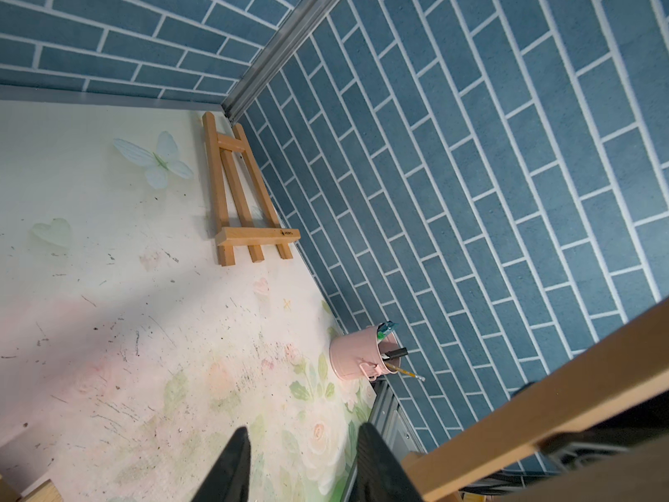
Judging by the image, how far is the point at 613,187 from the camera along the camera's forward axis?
0.481 meters

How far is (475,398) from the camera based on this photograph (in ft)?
2.215

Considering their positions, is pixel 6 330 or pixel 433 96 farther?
pixel 433 96

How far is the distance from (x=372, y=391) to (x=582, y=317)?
0.432 metres

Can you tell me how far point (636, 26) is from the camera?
427mm

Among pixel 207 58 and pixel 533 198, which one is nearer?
pixel 207 58

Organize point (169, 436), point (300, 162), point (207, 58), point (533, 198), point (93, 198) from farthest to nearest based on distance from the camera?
point (300, 162)
point (533, 198)
point (207, 58)
point (93, 198)
point (169, 436)

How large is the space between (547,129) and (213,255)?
0.559 meters

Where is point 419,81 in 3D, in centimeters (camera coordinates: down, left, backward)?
(-27.6, -14.4, -53.2)

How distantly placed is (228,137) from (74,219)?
0.298 meters

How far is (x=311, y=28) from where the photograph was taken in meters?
0.557

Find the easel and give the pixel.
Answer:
[563,392]

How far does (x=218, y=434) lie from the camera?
1.142 ft

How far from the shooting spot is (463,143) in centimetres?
53.5

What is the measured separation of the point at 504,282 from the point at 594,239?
14.0 cm

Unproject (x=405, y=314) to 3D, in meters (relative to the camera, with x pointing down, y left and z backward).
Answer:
(0.146, -0.166, -0.688)

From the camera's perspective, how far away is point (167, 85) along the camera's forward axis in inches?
18.56

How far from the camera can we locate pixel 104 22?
12.72 inches
